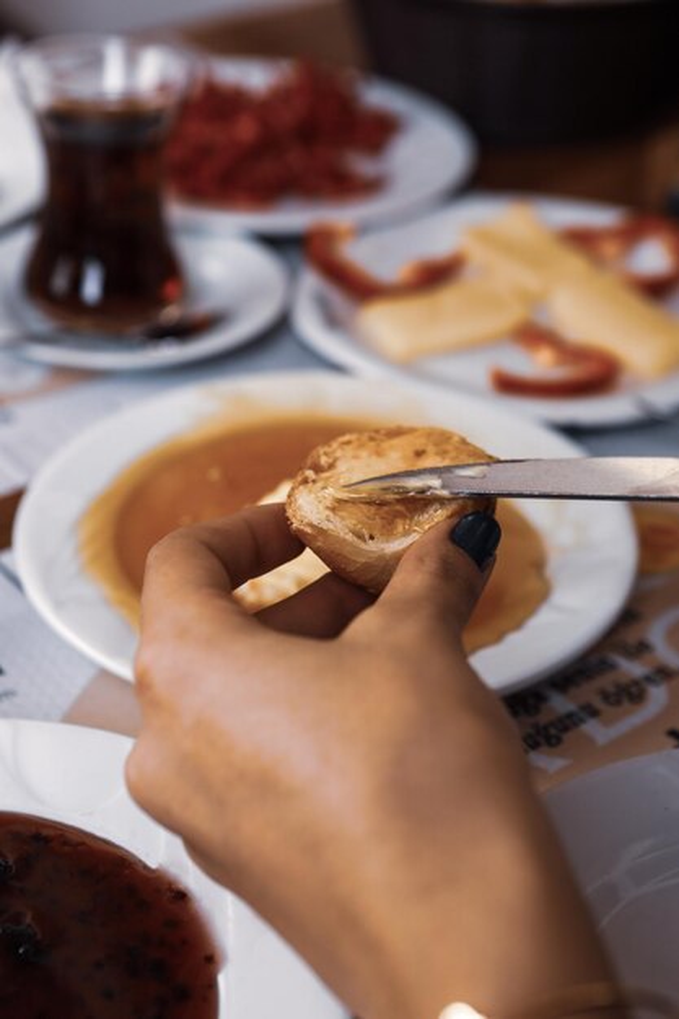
(1) Measure longest side of the tulip-shaped tea glass at (103,179). In millimeters, please.
Solution: 106 millimetres
(2) Of the tulip-shaped tea glass at (103,179) and the bread roll at (375,523), which is a longer way from the camera?
Solution: the tulip-shaped tea glass
(3) What is the maximum extent of the chopped red food at (277,140) in millimeters?
Solution: 103 millimetres
(4) If you measured straight from the tulip-shaped tea glass at (103,179) to the red pepper slice at (360,277) with a ruler, what would you get in millimeters?
Solution: 115 millimetres
(5) Need to know the nearer one: the chopped red food at (277,140) or the cheese slice at (442,318).
Solution: the cheese slice
